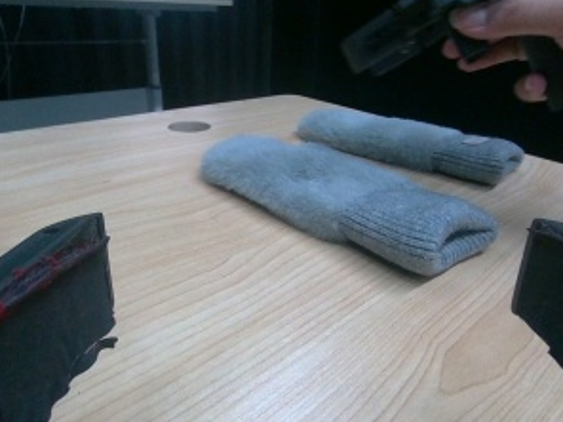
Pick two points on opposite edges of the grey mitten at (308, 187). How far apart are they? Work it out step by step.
Actual span ≈ 21.1 cm
Endpoints: (208, 151), (482, 250)
Span in pixels = √((482 - 208)² + (250 - 151)²) = 291 px
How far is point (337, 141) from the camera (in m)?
0.42
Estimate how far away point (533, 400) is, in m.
0.16
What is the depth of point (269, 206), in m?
0.29
